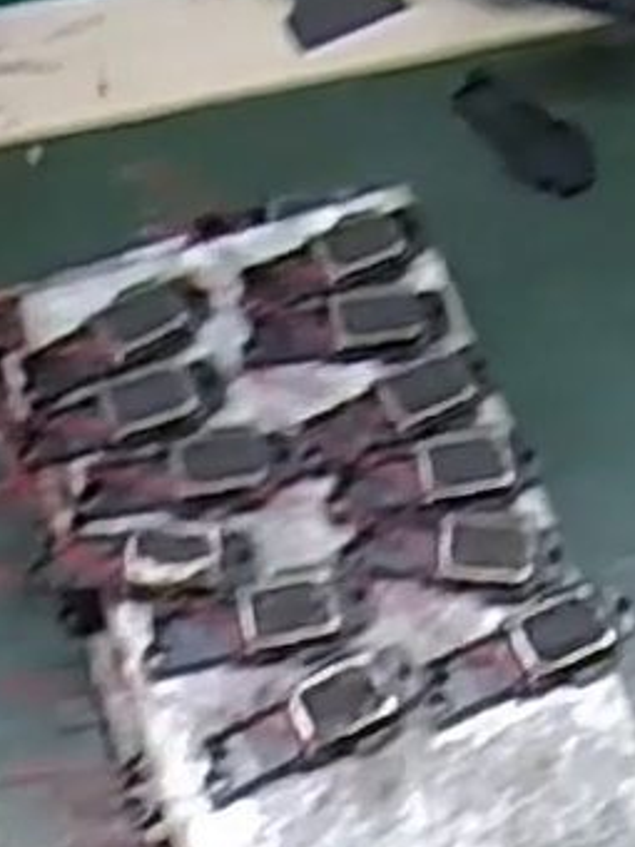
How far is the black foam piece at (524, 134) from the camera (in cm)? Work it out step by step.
Edge pixels: (451, 94), (594, 181)
Real size: about 3.8 cm
Apparent size = sqrt((594 - 451)^2 + (181 - 94)^2) = 167 px
Focal length: about 1630 px
Depth = focal length * real size / apparent size = 1630 * 3.8 / 167 = 37.1 cm
